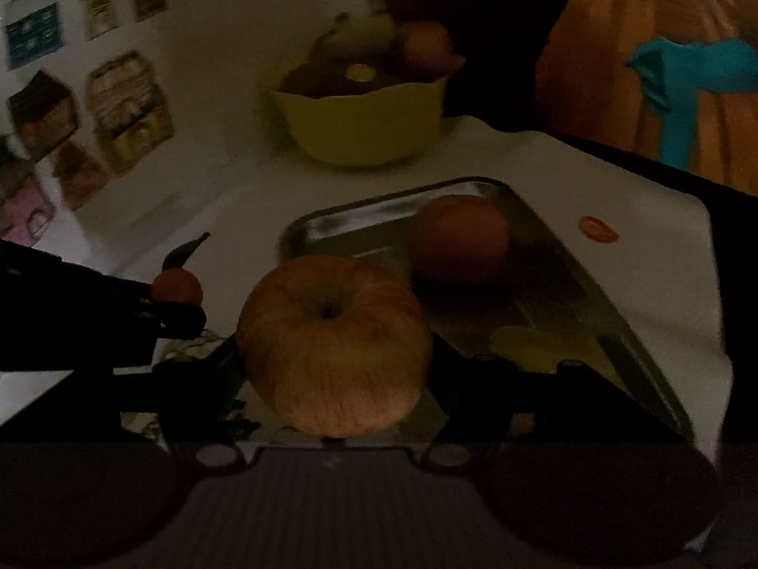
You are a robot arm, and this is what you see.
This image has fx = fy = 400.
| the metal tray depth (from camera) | 8.5 inches |
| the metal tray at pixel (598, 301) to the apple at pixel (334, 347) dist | 8.1 inches |
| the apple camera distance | 4.0 inches |
